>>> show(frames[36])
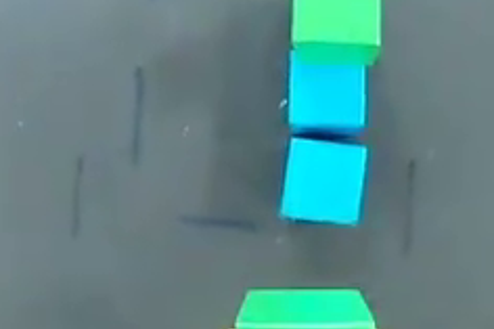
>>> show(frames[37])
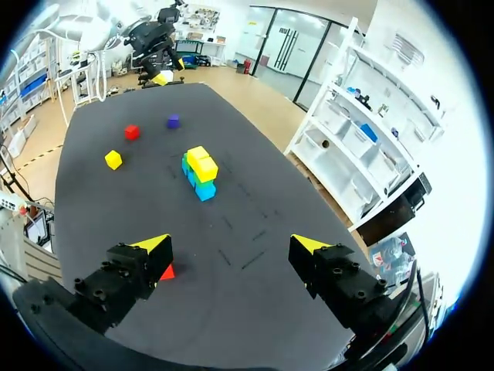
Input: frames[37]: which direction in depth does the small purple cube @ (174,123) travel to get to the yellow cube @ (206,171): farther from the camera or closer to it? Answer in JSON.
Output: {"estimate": "closer"}
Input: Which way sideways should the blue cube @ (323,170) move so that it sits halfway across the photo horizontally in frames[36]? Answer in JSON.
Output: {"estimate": "left"}
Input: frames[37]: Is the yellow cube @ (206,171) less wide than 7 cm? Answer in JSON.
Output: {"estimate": true}
